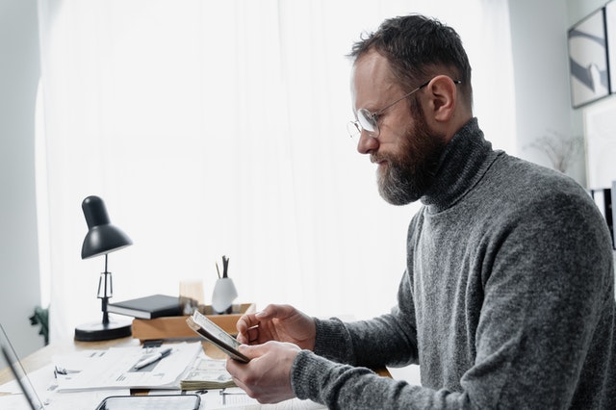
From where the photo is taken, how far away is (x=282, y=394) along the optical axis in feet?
2.83

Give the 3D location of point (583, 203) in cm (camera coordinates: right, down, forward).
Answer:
(39, 0, 72)

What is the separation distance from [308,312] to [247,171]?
85 cm

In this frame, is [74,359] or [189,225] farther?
[189,225]

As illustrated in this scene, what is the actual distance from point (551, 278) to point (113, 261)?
8.22ft

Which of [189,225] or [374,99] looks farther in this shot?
[189,225]

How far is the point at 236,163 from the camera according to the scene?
2.78 m

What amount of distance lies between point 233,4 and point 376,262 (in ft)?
5.40

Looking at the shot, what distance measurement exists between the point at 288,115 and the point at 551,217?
2.22 metres

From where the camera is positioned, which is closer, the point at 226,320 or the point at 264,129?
the point at 226,320

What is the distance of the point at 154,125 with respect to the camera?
2814mm

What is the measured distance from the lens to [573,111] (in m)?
2.93

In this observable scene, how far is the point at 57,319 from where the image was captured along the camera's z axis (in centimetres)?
270

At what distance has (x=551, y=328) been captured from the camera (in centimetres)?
66

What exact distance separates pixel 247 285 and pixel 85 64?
1.50 m

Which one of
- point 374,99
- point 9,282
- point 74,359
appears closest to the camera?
point 374,99

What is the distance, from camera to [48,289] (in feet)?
9.39

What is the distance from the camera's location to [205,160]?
277cm

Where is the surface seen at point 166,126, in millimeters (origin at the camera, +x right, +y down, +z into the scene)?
(-787, -435, 2814)

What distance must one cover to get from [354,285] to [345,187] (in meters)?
0.55

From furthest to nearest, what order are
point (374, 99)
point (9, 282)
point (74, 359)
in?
point (9, 282)
point (74, 359)
point (374, 99)

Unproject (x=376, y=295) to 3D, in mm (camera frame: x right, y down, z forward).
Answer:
(385, 509, 2844)

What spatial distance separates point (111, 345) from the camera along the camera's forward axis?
1.52 m
